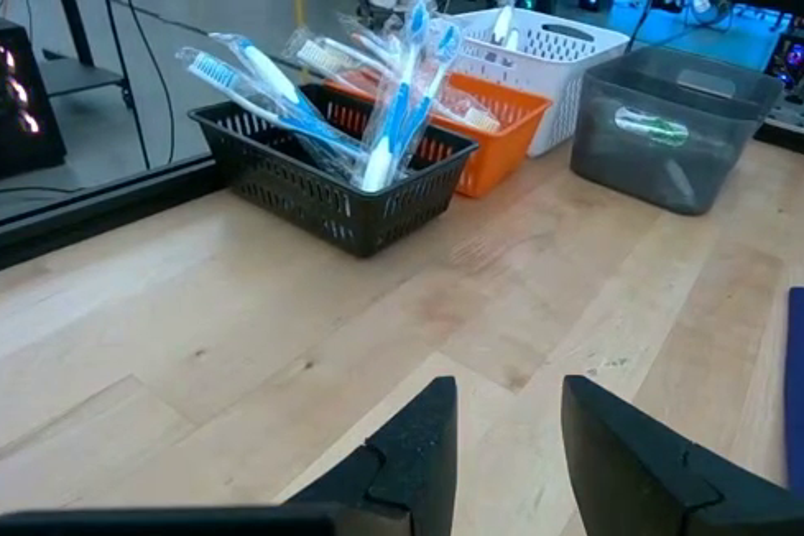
**How far must you still advance to be level with the orange basket @ <502, 97> in mm? Format: JSON**
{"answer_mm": 382}

**Verify: TCP axis passes within 35 millimeters of the orange basket @ <502, 97>. Format: JSON**
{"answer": false}

